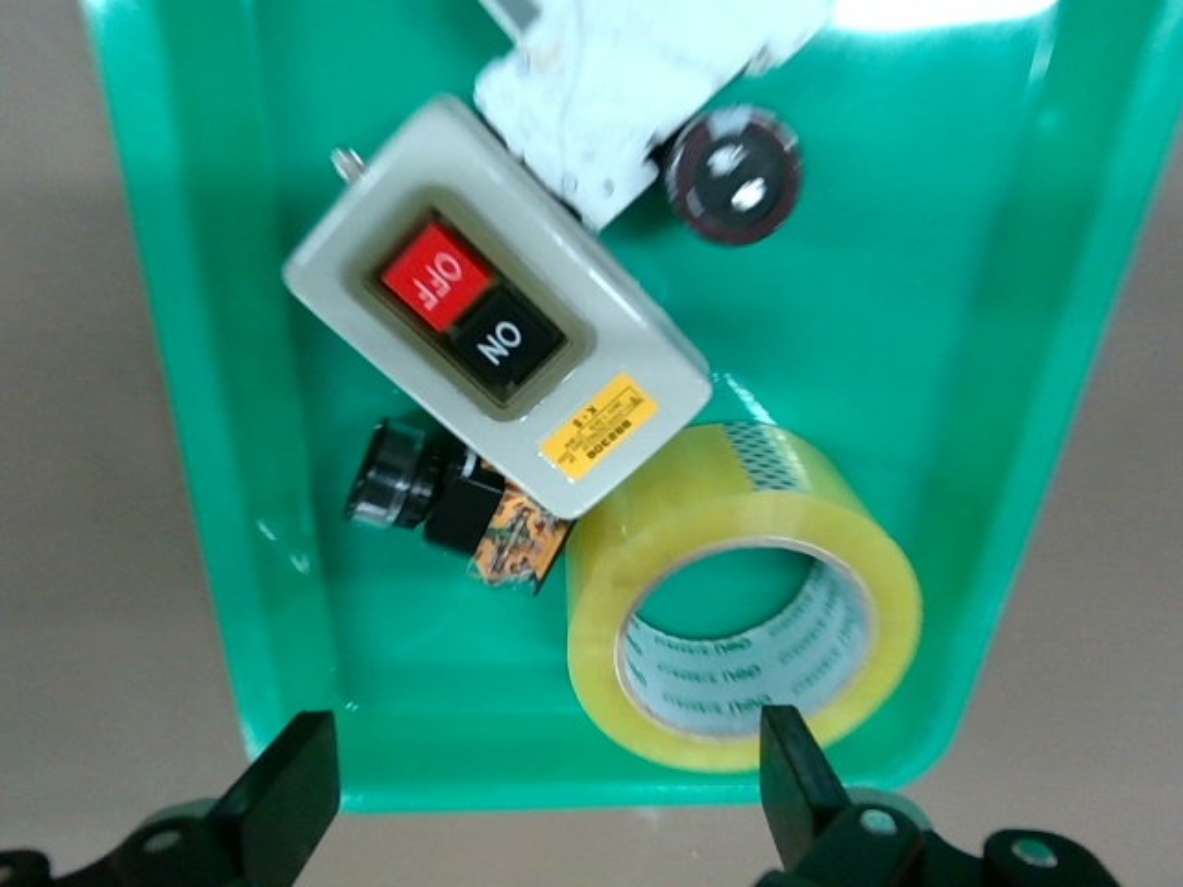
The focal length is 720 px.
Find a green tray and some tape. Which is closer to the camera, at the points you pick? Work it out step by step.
Green tray: pixel (917, 322), depth ≈ 22.8 cm
Tape: pixel (729, 488), depth ≈ 20.2 cm
Comparison: 20.2 < 22.8
Closer to the camera: tape
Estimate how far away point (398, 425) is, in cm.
21.7
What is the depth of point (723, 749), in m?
0.245
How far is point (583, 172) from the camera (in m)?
0.171
